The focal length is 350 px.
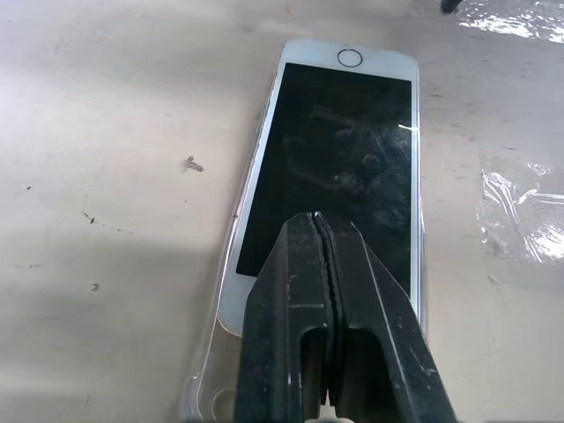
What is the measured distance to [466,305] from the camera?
0.100m

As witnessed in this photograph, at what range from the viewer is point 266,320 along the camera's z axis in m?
0.060

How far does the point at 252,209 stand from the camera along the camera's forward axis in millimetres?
107

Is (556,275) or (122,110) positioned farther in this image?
(122,110)

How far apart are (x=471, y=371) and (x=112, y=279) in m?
0.102

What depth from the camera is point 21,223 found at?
10.8 cm

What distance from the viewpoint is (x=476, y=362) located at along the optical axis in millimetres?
91

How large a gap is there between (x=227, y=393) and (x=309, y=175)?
6.7cm

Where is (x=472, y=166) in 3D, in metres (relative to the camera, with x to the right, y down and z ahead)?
(0.071, -0.017, 0.128)

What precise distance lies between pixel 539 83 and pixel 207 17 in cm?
15.9

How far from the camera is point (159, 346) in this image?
92 millimetres

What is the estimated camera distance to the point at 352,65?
13.6 centimetres

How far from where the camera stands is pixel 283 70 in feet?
0.440

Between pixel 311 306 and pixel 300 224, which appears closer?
pixel 311 306

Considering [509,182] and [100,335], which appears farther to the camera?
[509,182]

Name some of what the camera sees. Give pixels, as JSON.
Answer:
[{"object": "clear plastic phone case", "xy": [204, 382]}]

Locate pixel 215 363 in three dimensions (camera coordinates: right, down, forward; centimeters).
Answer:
(-1.7, 3.9, 8.9)

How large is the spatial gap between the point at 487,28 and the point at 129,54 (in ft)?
0.578
